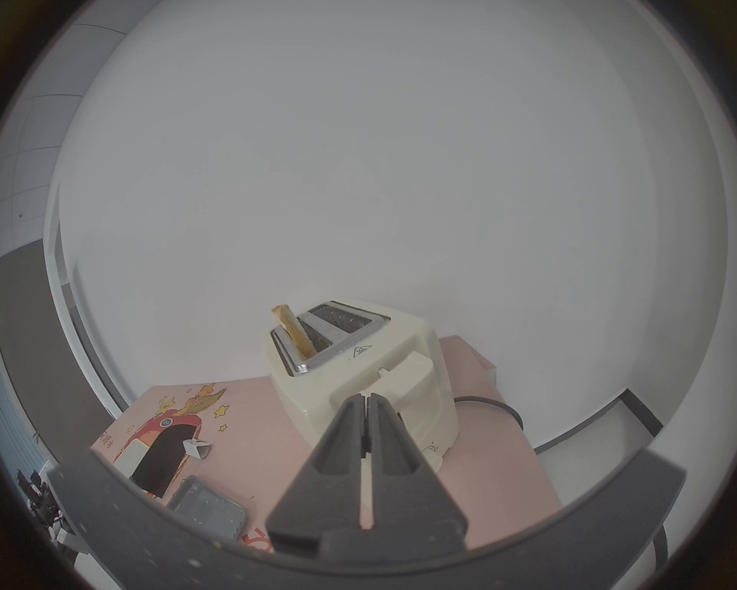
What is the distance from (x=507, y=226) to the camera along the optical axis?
311 millimetres

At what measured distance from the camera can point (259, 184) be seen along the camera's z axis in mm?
301

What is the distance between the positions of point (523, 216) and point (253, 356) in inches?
25.33

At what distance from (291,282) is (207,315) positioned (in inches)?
10.20

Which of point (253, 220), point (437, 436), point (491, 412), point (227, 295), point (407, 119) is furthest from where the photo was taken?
point (227, 295)

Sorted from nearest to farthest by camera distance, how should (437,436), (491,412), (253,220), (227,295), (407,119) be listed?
(437,436) → (491,412) → (407,119) → (253,220) → (227,295)

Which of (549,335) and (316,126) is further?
(549,335)

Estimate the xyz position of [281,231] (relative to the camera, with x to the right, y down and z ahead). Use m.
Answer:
(-0.152, -0.112, 0.325)

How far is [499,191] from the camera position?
29.2 centimetres

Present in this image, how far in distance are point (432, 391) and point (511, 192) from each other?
365mm

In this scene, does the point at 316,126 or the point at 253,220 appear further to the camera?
the point at 253,220

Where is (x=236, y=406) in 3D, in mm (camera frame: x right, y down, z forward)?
(-286, 242, 349)

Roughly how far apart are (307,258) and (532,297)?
0.453 m

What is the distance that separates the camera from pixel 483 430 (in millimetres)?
185

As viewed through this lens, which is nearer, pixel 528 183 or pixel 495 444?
pixel 495 444

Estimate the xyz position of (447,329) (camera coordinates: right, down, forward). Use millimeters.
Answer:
(157, 70, 380)

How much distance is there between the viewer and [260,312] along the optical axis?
37.9 cm

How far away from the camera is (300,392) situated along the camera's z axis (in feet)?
0.376

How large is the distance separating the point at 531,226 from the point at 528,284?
0.116 meters

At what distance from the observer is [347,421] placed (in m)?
0.070

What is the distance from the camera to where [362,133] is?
27.0 cm

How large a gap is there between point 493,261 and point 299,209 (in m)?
0.358

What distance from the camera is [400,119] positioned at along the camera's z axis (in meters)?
0.264
